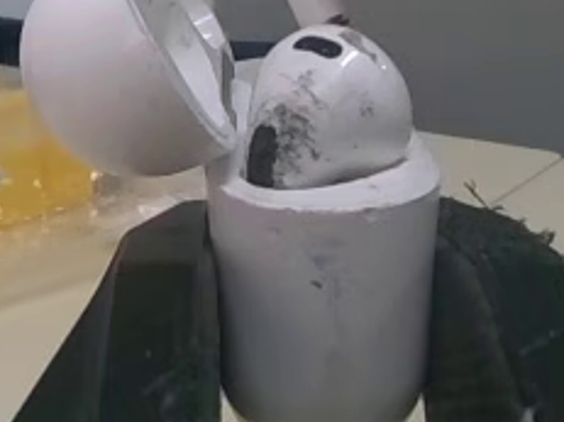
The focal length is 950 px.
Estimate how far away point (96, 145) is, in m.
0.082
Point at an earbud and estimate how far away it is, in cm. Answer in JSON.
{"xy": [330, 98], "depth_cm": 7.8}
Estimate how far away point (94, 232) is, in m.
0.497
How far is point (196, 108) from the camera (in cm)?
7.9
